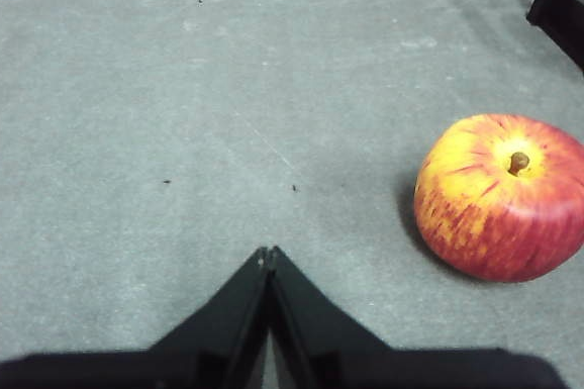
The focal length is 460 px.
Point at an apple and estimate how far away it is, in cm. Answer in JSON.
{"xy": [499, 194], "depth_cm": 18.1}
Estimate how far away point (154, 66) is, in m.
0.349
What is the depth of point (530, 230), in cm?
17.7
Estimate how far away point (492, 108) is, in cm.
32.9
